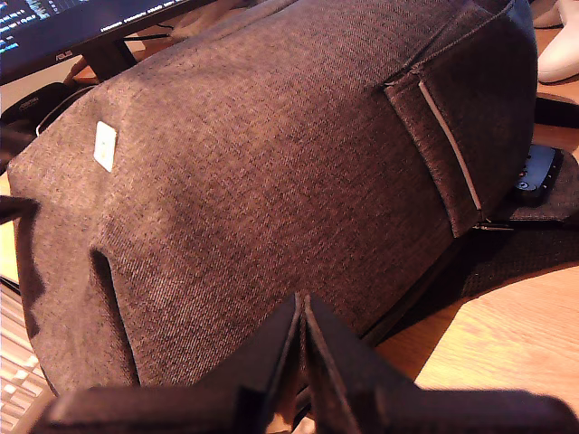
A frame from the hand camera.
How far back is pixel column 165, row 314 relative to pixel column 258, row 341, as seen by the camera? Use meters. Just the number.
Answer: 0.109
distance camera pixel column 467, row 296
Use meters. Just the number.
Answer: 0.309
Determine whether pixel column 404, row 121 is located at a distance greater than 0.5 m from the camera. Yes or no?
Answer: no
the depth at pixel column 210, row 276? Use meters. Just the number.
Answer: 0.208
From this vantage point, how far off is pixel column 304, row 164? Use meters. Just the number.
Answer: 0.222
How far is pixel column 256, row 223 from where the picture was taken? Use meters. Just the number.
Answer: 0.216
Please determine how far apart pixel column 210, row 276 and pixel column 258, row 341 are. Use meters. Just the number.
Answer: 0.117
